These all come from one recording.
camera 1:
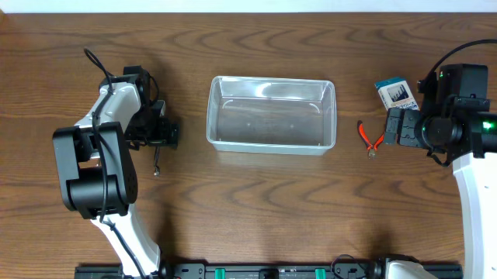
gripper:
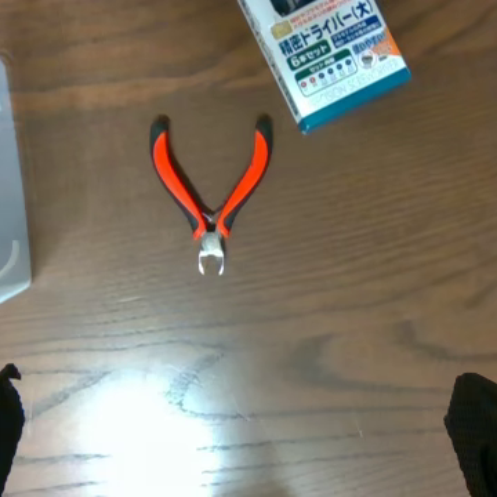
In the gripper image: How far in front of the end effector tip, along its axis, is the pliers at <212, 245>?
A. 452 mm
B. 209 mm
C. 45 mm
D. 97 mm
B
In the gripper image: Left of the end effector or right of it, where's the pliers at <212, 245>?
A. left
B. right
A
